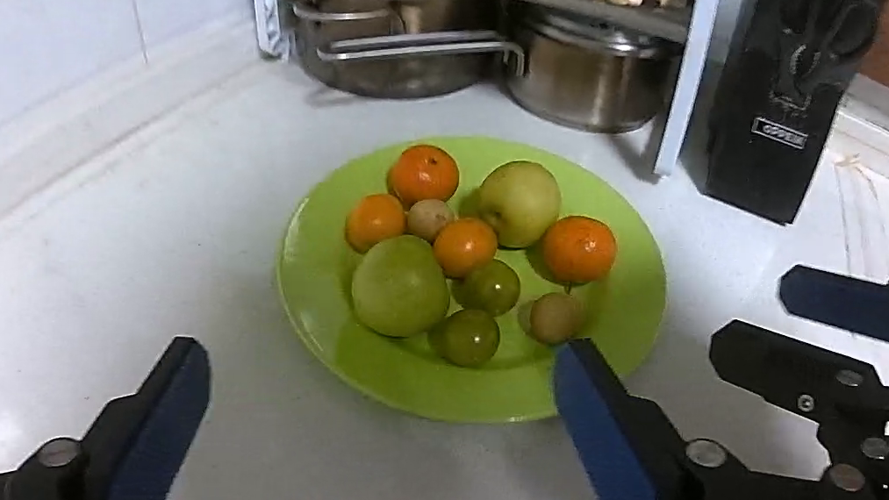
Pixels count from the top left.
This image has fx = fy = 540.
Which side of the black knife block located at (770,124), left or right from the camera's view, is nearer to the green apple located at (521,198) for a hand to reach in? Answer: left
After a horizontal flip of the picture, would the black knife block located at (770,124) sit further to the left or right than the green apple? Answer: left
